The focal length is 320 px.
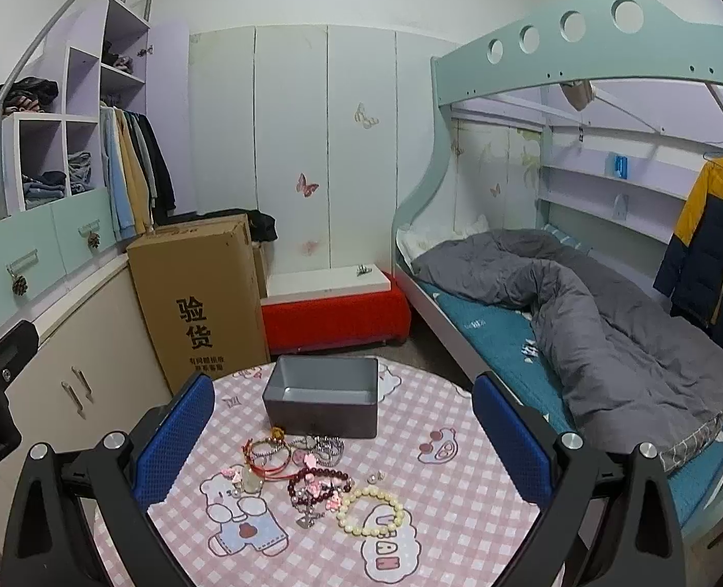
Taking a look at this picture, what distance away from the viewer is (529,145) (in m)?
1.822

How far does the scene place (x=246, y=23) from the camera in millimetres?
1167

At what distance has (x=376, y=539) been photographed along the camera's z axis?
10.09 inches

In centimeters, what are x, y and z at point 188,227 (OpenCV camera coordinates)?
(-67.2, -25.4, 108.3)

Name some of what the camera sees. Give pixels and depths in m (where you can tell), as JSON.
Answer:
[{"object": "empty grey box", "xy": [321, 402]}, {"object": "carton", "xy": [199, 305], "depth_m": 1.052}, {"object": "cream bead bracelet", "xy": [369, 509]}, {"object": "counter", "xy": [472, 505], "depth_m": 0.284}]

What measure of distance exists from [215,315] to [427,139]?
4.875 ft

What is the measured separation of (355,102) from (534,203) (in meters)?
1.452

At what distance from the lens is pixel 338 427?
38.1 centimetres

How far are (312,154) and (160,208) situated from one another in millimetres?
853

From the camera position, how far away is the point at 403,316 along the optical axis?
5.602 feet

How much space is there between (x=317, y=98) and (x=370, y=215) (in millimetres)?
739

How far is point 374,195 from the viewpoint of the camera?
5.778 ft

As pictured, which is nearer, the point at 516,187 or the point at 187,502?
the point at 187,502

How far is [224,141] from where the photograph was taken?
1436 mm

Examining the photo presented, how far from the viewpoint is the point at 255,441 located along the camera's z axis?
378mm

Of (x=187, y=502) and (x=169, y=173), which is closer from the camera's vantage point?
(x=187, y=502)

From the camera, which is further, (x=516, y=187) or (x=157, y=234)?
(x=516, y=187)

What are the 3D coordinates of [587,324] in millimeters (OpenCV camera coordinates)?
(696, 99, 790)
